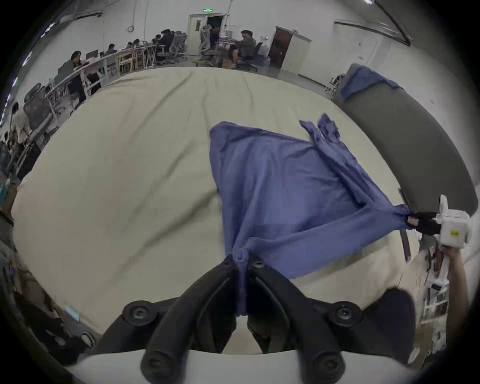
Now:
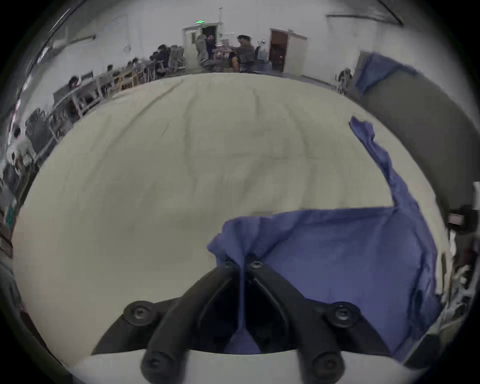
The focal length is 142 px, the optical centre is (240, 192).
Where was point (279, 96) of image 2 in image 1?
[267, 96]
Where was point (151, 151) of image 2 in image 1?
[184, 123]
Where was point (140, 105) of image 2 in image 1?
[161, 91]
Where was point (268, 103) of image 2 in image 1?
[257, 101]
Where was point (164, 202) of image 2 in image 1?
[198, 148]
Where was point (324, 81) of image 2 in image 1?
[320, 82]
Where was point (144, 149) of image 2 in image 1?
[178, 121]
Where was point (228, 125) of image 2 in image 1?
[230, 114]
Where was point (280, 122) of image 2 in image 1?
[263, 115]
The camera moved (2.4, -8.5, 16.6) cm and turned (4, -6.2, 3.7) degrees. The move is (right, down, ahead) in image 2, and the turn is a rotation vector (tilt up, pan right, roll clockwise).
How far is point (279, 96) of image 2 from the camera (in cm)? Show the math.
Match in image 1: (267, 96)
Lens distortion: too large to triangulate
Depth ≈ 41.2 cm
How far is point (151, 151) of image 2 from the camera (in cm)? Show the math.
Match in image 1: (184, 123)
Lens distortion: too large to triangulate
Depth ≈ 20.4 cm
